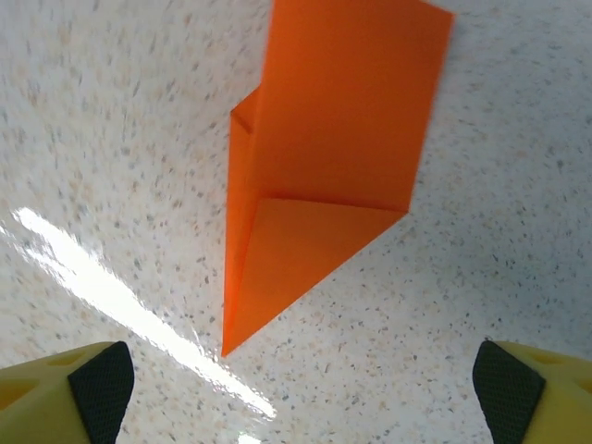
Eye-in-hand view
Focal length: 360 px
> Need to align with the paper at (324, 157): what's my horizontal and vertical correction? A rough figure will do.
12 mm to the right and 21 mm up
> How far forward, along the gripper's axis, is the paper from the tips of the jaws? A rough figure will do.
113 mm
